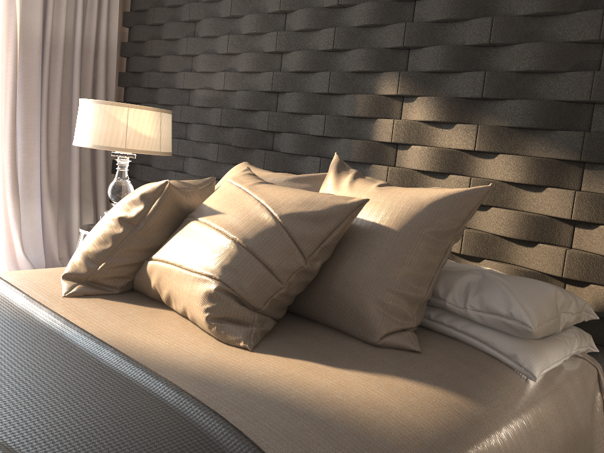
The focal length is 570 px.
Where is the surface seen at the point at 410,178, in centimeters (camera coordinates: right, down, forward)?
(45, -20, 232)

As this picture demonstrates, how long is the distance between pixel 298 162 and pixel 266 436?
6.28ft

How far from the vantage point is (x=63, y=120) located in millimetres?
3940

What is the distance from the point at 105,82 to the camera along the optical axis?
4021 mm

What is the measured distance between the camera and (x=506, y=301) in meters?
1.56

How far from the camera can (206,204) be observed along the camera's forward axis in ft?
5.72

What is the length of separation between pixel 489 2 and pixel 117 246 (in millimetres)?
1571

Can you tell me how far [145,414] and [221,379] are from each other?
234 mm

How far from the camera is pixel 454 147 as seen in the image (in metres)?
2.17

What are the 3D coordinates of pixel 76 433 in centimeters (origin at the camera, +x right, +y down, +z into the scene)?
(-36, 33, 96)

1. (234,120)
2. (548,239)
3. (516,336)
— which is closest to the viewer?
(516,336)

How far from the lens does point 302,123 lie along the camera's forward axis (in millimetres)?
2807

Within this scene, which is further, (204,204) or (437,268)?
(204,204)

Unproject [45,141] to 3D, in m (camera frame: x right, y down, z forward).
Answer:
(-1.59, -0.53, 3.76)

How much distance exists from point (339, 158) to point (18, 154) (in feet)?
8.19

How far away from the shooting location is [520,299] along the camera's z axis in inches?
61.3

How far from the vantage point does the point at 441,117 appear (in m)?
2.18

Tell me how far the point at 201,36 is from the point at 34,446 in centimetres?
282

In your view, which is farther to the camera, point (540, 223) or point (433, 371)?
point (540, 223)

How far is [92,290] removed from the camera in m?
1.79

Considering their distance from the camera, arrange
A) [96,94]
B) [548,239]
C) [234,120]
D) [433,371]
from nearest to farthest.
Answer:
[433,371] < [548,239] < [234,120] < [96,94]

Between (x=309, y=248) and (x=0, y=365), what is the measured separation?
0.73 meters

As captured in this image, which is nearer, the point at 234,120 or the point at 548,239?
the point at 548,239
